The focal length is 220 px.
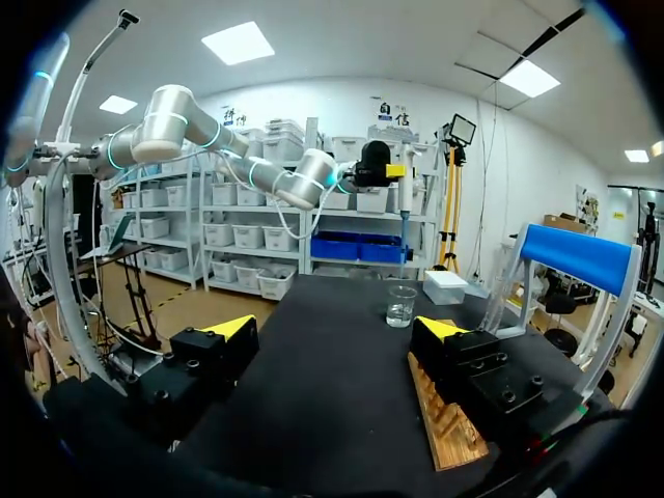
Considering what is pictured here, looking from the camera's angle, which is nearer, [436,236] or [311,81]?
[436,236]

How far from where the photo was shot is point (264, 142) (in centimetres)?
184.0

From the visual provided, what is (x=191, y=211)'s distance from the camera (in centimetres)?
206.4

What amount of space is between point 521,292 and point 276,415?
2.357 m

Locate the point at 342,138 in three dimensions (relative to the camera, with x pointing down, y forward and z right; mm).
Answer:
(-890, 1734, 54)

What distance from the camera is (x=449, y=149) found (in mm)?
1566

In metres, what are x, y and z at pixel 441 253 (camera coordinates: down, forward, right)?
(0.098, 1.713, 0.893)

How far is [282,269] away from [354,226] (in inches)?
35.79

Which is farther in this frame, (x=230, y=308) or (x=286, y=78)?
(x=286, y=78)

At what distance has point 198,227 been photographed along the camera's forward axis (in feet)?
7.863

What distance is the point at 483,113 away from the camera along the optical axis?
2.011 metres

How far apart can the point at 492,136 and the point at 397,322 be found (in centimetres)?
291.4

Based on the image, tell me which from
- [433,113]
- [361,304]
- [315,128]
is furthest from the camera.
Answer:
[433,113]

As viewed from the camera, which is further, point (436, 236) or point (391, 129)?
point (391, 129)

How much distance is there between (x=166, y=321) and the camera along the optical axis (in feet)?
4.637

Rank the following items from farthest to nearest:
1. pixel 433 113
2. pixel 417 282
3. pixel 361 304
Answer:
pixel 433 113
pixel 417 282
pixel 361 304

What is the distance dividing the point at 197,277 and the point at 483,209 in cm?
355.7

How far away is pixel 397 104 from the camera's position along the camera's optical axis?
2.133m

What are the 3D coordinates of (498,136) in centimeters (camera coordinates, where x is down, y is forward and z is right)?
(-140.3, 205.5, 214.9)

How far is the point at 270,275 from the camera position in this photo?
208.8 centimetres

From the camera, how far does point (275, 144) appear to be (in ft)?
6.002

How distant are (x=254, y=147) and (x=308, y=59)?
120.2cm

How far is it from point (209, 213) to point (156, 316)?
1499 mm
